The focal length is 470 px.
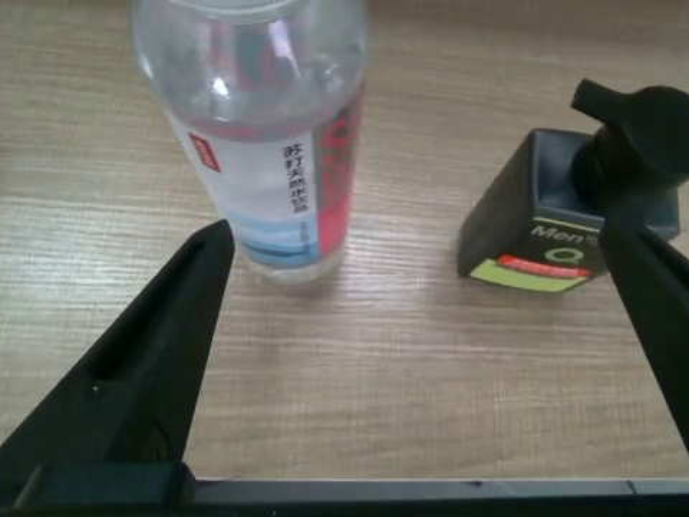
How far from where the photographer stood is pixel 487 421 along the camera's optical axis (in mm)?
238

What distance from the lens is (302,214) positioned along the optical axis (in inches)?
6.33

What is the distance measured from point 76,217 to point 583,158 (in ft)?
0.834

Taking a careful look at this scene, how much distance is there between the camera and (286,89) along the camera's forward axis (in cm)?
10.9

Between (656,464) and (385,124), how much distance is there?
244mm

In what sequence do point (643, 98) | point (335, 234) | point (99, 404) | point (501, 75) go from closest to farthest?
point (99, 404)
point (643, 98)
point (335, 234)
point (501, 75)

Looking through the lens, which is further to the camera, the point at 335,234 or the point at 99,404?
the point at 335,234

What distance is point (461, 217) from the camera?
273mm

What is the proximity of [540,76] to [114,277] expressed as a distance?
29.0 centimetres

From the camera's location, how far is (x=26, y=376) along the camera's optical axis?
237mm

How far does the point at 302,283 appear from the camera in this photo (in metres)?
0.258

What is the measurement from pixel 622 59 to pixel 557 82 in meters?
0.055

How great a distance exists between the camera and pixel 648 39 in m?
0.317

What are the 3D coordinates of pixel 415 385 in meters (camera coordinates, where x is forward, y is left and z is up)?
(0.242, -0.037, -0.067)

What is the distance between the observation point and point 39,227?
0.261 m

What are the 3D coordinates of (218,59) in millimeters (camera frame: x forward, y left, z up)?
(104, 28, 44)

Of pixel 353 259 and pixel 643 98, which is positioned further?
pixel 353 259

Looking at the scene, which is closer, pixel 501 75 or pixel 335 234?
pixel 335 234

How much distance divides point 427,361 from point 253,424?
0.309 feet

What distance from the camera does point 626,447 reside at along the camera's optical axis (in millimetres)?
236

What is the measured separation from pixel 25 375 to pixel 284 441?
0.431ft

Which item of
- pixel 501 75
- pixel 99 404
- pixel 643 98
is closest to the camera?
pixel 99 404

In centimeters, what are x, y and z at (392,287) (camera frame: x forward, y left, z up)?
(25.8, -2.7, -1.6)
